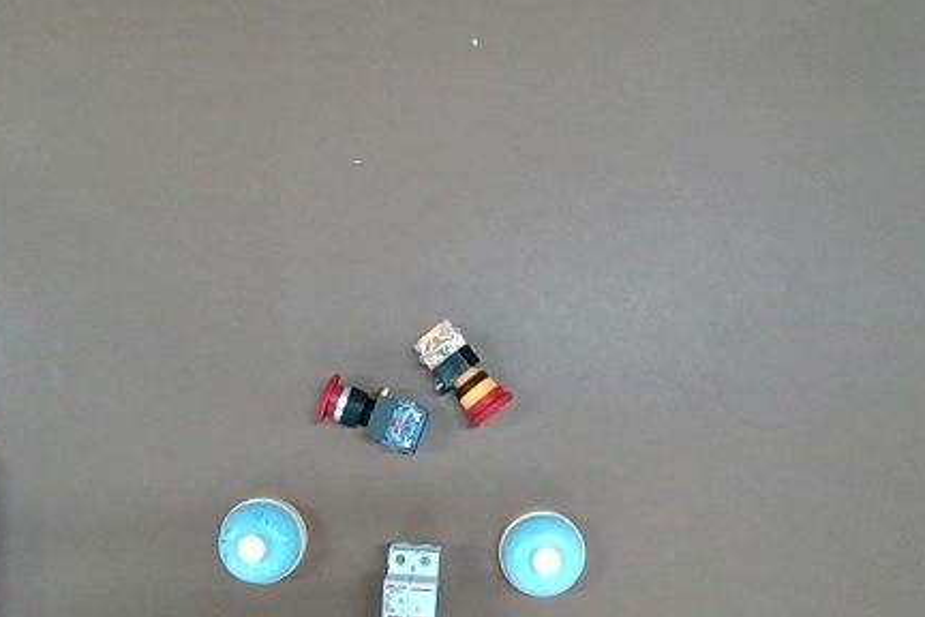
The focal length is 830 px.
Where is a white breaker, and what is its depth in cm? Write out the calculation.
Position in the image: (412, 564)
Opposite edges: (385, 599), (436, 603)
Span in pixels = √((436 − 385)² + (603 − 599)²) = 51 px
True span ≈ 3.5 cm
Distance from the camera = focal length × true span ÷ span in pixels = 830 × 3.5 ÷ 51 = 57.0 cm
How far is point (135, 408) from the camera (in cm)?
63.4
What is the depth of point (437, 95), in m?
0.631
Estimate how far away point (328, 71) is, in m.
0.633
